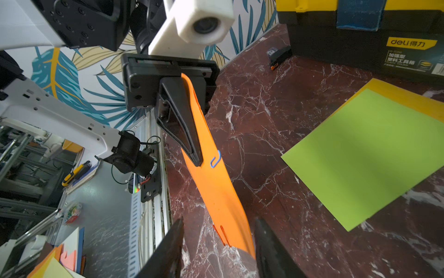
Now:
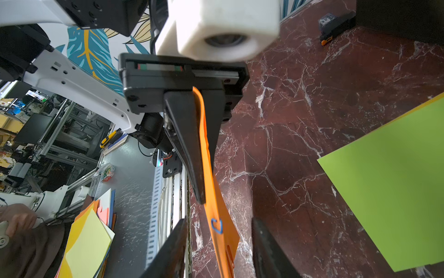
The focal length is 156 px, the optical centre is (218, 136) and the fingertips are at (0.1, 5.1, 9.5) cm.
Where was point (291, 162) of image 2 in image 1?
[261, 163]
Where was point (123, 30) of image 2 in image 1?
[111, 47]
